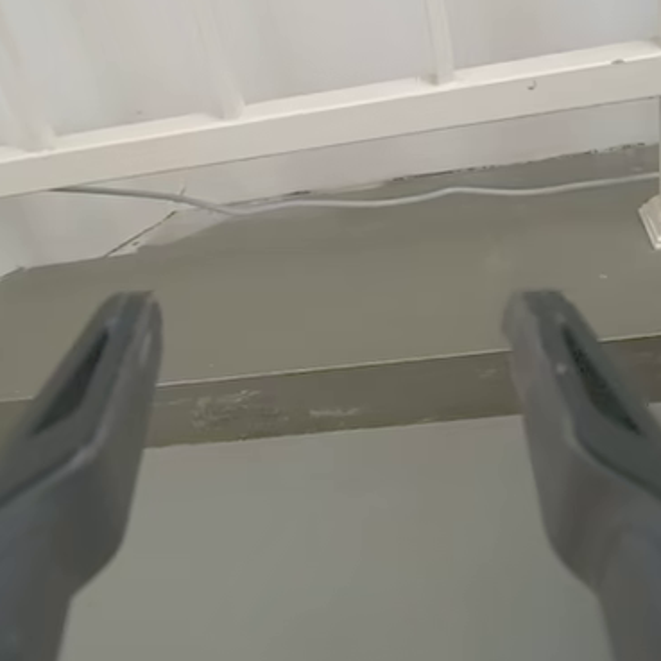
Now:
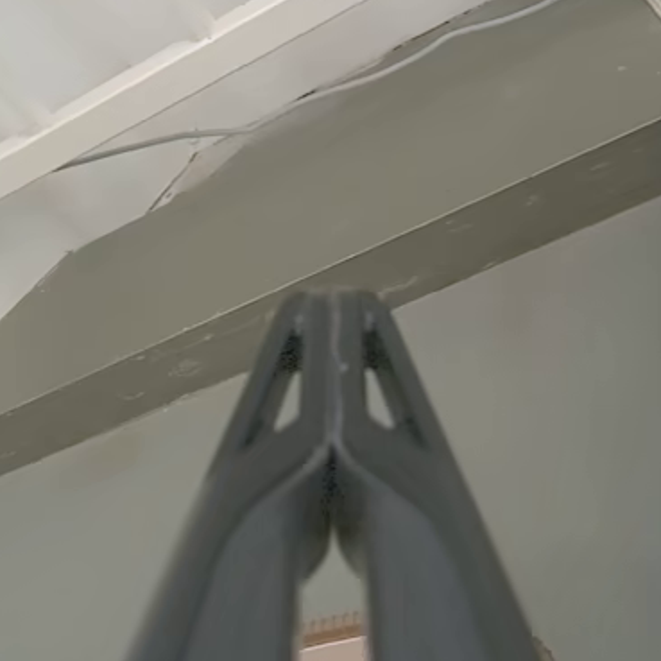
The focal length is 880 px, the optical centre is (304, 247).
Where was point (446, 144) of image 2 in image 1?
[421, 293]
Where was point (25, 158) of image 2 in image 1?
[15, 171]
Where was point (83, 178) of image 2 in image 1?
[58, 203]
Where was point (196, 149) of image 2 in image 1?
[175, 211]
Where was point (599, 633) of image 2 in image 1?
out of view
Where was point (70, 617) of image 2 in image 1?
out of view
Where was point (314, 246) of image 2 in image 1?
[266, 349]
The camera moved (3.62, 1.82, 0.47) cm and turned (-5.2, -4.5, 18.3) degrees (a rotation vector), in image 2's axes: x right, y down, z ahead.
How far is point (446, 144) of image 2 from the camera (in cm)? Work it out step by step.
Same point in image 1: (421, 293)
Lens distortion: small
Corrected for the turn = (421, 293) rotated by (5.2, 4.5, -18.3) degrees = (487, 164)
Parallax in x = 487 - 446 = 41 px
Pixels from centre = 487 - 304 = 183 px
Depth = (focal length · move right - pixels from centre · move ahead) / parallax = (880 · 3.62 - 183 · 0.47) / 41 = (3185.6 - 86.01) / 41 = 3099.59 / 41 = 75.6 cm
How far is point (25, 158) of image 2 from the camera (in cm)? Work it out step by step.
Same point in image 1: (15, 171)
Lens distortion: small
Corrected for the turn = (15, 171) rotated by (5.2, 4.5, -18.3) degrees = (65, 177)
Parallax in x = 65 - 25 = 40 px
Pixels from centre = 65 - 304 = -239 px
Depth = (focal length · move right - pixels from centre · move ahead) / parallax = (880 · 3.62 - (-239) · 0.47) / 40 = (3185.6 - (-112.33)) / 40 = 3297.93 / 40 = 82.4 cm
